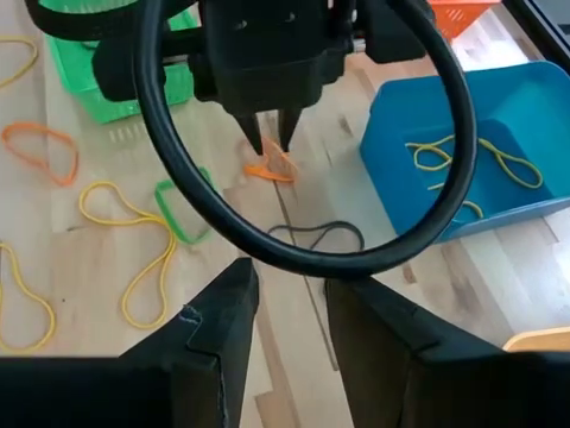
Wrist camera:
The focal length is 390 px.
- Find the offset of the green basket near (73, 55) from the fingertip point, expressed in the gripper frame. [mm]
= 183 to the left, 65 up, 287 forward
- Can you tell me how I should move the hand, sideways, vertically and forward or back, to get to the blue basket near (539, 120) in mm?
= 250 to the right, 9 up, 268 forward
